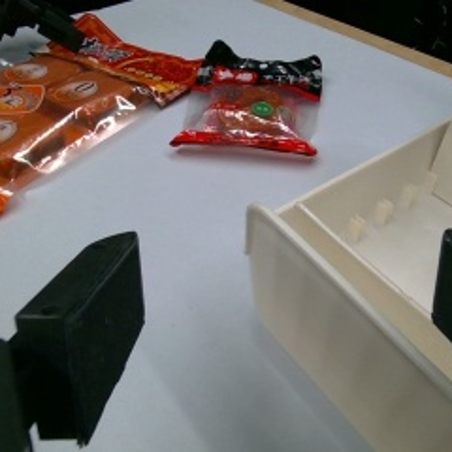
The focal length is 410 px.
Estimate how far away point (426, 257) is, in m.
0.24
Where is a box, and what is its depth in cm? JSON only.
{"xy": [343, 247], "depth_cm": 16.9}
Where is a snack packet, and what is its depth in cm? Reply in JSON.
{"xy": [253, 108], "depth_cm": 32.6}
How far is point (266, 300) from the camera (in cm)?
18.1
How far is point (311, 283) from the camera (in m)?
0.14
